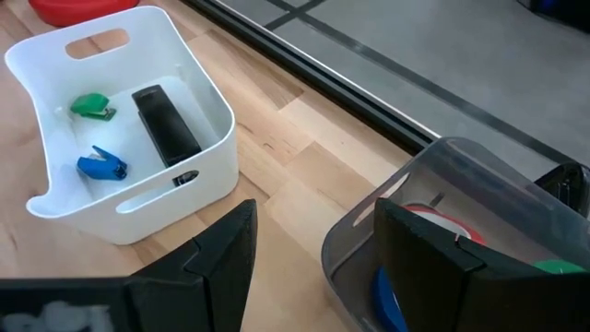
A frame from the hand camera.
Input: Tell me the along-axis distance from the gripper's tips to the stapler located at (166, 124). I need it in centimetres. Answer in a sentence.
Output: The stapler located at (166, 124) is 17 cm ahead.
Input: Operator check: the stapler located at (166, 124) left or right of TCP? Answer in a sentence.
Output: Pretty sure it's left.
